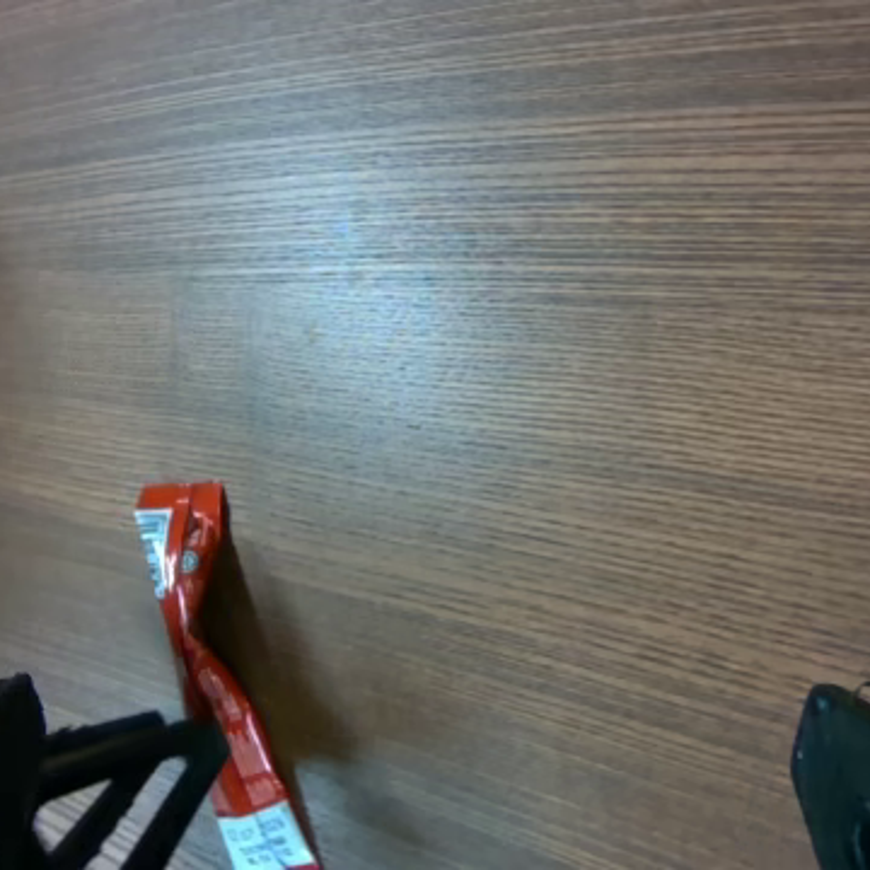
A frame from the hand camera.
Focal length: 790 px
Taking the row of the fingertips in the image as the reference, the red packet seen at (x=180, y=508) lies above it.
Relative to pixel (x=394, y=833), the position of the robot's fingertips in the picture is higher.
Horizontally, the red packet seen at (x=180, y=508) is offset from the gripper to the left.
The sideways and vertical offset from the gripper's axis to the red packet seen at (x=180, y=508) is 87 mm left and 71 mm down.
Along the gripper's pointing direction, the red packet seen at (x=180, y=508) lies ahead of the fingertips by 174 mm.
